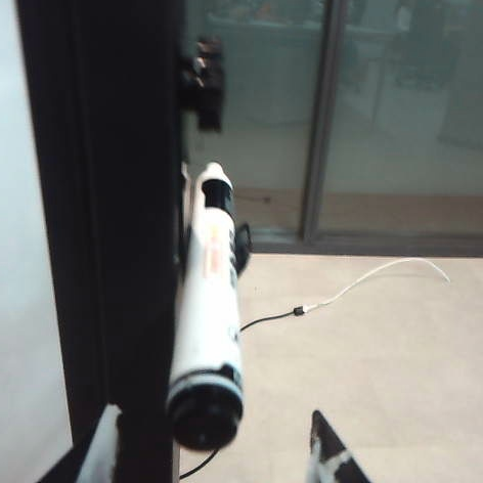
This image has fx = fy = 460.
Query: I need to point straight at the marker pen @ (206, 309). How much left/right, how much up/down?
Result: Left: 4 mm; up: 10 mm.
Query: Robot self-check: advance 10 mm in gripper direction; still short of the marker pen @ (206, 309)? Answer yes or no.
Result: Yes.
